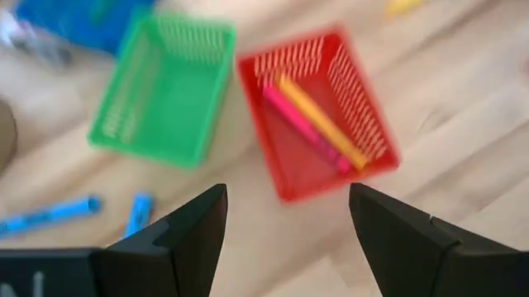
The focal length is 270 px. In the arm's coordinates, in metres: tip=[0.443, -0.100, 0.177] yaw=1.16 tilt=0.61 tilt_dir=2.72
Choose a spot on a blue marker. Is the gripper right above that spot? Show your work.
Blue marker: at (64, 211)
Spot straight below the gripper: (275, 212)
Error right in the picture ≈ -0.225 m
Error up in the picture ≈ 0.000 m
Picture right, in the arm's axes = (cos(yaw), sin(yaw)) = (cos(1.16), sin(1.16)) = (0.399, 0.917)
Picture up, in the arm's axes = (-sin(yaw), cos(yaw)) = (-0.917, 0.399)
Move = error right * picture right + error up * picture up = -0.225 * (0.399, 0.917) + 0.000 * (-0.917, 0.399) = (-0.090, -0.206) m
Target = tip + move = (0.443, -0.100) + (-0.090, -0.206) = (0.353, -0.306) m
Distance to move = sqrt((-0.090)^2 + (-0.206)^2) = 0.225 m
Lined up (within 0.02 m)? 0.225 >= 0.02, so no
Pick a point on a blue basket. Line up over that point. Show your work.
Blue basket: at (91, 21)
Spot straight below the gripper: (275, 212)
Error right in the picture ≈ -0.240 m
Error up in the picture ≈ 0.243 m
Picture right, in the arm's axes = (cos(yaw), sin(yaw)) = (cos(1.16), sin(1.16)) = (0.399, 0.917)
Picture up, in the arm's axes = (-sin(yaw), cos(yaw)) = (-0.917, 0.399)
Move = error right * picture right + error up * picture up = -0.240 * (0.399, 0.917) + 0.243 * (-0.917, 0.399) = (-0.319, -0.123) m
Target = tip + move = (0.443, -0.100) + (-0.319, -0.123) = (0.124, -0.223) m
Distance to move = sqrt((-0.319)^2 + (-0.123)^2) = 0.342 m
Lined up already (within 0.02 m)? 0.342 >= 0.02, so no
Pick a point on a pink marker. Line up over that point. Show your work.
Pink marker: at (274, 96)
Spot straight below the gripper: (275, 212)
Error right in the picture ≈ -0.001 m
Error up in the picture ≈ 0.124 m
Picture right, in the arm's axes = (cos(yaw), sin(yaw)) = (cos(1.16), sin(1.16)) = (0.399, 0.917)
Picture up, in the arm's axes = (-sin(yaw), cos(yaw)) = (-0.917, 0.399)
Move = error right * picture right + error up * picture up = -0.001 * (0.399, 0.917) + 0.124 * (-0.917, 0.399) = (-0.114, 0.049) m
Target = tip + move = (0.443, -0.100) + (-0.114, 0.049) = (0.329, -0.051) m
Distance to move = sqrt((-0.114)^2 + 0.049^2) = 0.124 m
Lined up already (within 0.02 m)? 0.124 >= 0.02, so no
